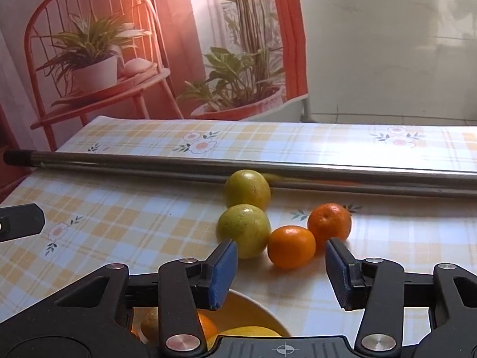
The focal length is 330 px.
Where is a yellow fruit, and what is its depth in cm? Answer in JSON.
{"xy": [243, 222], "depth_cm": 27.1}
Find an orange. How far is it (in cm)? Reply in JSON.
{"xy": [290, 245], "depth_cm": 26.3}
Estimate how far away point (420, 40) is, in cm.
121.6
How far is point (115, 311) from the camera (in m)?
0.064
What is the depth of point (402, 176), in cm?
31.7
